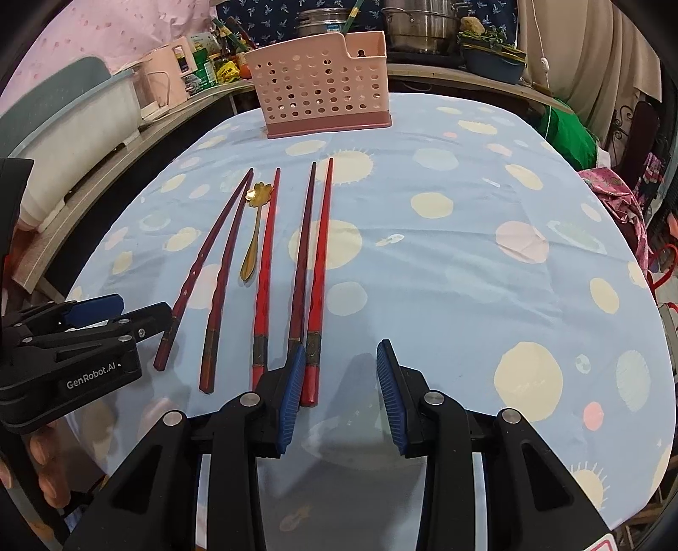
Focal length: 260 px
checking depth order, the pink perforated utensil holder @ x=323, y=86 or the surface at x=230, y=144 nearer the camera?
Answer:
the pink perforated utensil holder @ x=323, y=86
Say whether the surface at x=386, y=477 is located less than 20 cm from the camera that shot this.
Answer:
yes
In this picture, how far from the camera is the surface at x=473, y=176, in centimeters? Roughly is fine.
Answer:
22 cm
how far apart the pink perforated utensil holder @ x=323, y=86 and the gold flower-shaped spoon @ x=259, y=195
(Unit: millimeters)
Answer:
188 mm
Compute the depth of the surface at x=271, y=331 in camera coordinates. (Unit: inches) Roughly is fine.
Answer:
6 in
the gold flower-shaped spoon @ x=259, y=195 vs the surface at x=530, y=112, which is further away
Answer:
the surface at x=530, y=112
